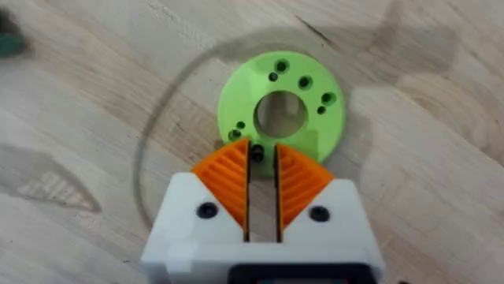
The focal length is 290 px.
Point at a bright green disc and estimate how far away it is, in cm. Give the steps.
Location: (331, 125)
Edges: (237, 68), (327, 156)
Size in the image = √((327 - 237)² + (156 - 68)²) = 126 px
Physical size ≈ 8.5 cm
Depth = focal length · physical size / size in the image = 290 · 8.5 / 126 = 19.6 cm
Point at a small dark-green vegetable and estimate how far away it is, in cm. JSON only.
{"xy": [6, 43], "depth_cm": 20.1}
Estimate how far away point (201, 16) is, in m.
0.202
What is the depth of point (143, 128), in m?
0.225
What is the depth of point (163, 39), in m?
0.207
